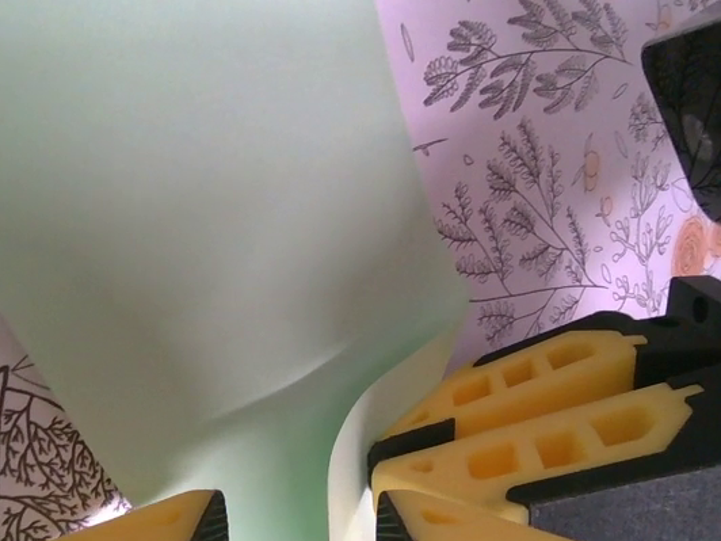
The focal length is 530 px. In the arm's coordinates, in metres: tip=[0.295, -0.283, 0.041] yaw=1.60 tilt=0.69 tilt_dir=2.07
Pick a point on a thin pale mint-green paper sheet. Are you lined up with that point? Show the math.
Thin pale mint-green paper sheet: pixel (174, 183)
Going straight down, the gripper lands at: (229, 465)
Offset right in the image ~ -0.010 m
Offset up in the image ~ 0.059 m
Image right, in the arm's axes = (cos(yaw), sin(yaw)) = (cos(1.60), sin(1.60)) = (-0.029, 1.000)
Image up, in the arm's axes = (-sin(yaw), cos(yaw)) = (-1.000, -0.029)
Move = offset right * image right + offset up * image up = -0.010 * (-0.029, 1.000) + 0.059 * (-1.000, -0.029) = (-0.059, -0.012) m
Goal = tip + move = (0.295, -0.283) + (-0.059, -0.012) = (0.236, -0.295) m
Distance to move = sqrt((-0.059)**2 + (-0.012)**2) = 0.060 m
Lined up (within 0.02 m)? 0.060 >= 0.02, so no
